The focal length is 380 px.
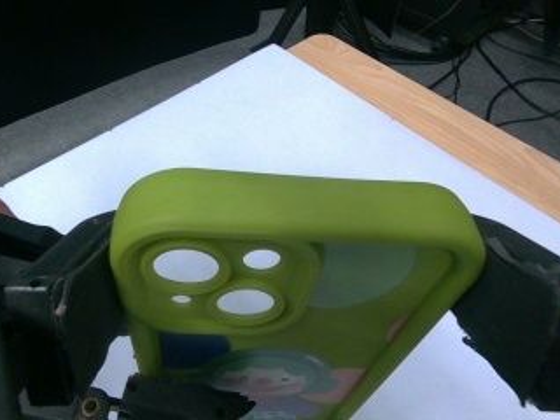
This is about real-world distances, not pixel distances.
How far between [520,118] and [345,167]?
127.2 cm

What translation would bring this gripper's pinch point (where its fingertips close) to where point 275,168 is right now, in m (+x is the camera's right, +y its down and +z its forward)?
(-0.004, -0.048, 0.278)

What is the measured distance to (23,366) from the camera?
0.062m

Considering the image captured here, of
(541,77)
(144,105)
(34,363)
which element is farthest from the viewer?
(541,77)

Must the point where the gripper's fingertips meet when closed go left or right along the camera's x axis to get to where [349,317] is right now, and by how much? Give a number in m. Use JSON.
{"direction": "right", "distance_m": 0.018}

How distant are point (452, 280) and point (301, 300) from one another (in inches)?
1.22

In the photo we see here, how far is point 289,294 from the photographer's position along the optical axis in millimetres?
87

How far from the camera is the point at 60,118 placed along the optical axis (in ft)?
4.155

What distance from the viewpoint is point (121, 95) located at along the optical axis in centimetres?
132.5

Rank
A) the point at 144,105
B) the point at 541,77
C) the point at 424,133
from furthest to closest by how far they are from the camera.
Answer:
the point at 541,77, the point at 144,105, the point at 424,133

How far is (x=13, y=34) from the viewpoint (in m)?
0.896

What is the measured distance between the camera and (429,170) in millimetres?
393

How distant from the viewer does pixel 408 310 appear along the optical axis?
0.097 meters

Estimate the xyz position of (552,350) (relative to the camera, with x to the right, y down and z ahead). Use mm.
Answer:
(42, 22, 63)

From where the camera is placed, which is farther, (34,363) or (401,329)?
(401,329)

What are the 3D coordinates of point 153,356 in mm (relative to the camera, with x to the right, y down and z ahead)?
(-35, 40, 102)

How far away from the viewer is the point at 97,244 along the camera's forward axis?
0.071 m

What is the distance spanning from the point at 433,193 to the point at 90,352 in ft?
0.246

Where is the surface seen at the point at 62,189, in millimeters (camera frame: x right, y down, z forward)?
(-220, -20, 364)

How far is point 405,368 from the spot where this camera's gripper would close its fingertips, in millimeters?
224

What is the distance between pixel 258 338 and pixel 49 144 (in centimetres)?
136.5

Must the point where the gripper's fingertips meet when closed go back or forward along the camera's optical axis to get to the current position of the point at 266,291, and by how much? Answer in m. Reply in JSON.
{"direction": "back", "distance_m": 0.028}

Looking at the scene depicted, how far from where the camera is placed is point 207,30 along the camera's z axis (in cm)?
129.7

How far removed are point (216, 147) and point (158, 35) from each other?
0.988 m

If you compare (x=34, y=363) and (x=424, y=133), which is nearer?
(x=34, y=363)

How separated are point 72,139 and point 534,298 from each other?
1391mm

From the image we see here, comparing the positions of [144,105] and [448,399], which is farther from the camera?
[144,105]
